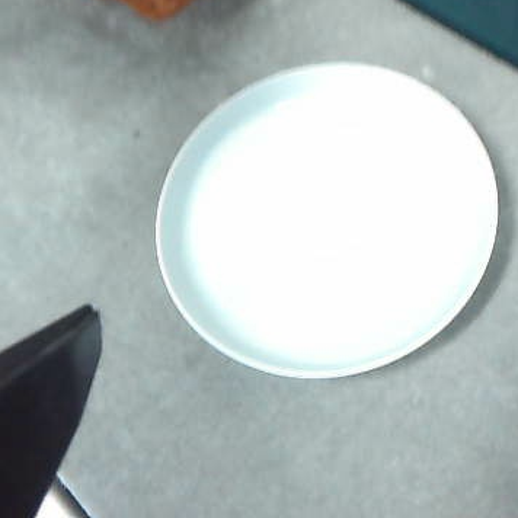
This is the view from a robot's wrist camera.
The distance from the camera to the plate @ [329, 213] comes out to 36.8 cm.
